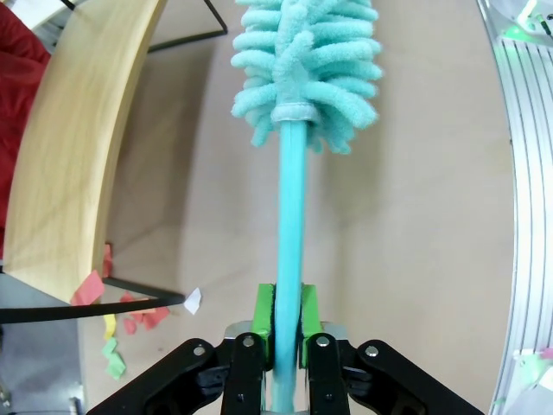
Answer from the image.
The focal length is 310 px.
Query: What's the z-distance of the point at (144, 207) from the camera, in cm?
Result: 42.1 cm
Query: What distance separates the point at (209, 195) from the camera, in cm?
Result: 39.4 cm
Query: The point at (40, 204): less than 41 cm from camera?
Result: yep
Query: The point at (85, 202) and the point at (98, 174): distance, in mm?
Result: 29 mm
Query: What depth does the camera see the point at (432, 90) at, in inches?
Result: 13.4 in
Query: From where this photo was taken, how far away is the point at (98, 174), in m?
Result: 0.246 m
